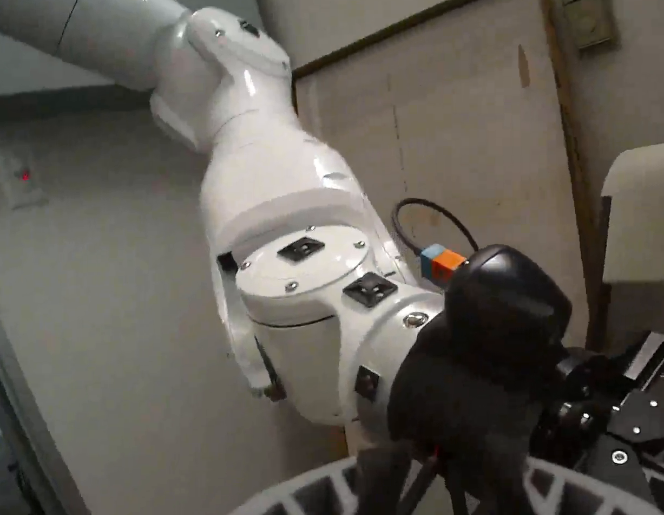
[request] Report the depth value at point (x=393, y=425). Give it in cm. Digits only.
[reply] 21.8
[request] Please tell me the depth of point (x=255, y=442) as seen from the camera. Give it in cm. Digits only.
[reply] 136.3
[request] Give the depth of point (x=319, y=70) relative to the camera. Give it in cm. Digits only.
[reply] 118.4
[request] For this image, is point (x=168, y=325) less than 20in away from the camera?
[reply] No
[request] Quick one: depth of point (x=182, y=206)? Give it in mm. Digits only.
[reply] 1296
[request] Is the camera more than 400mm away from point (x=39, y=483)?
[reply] Yes
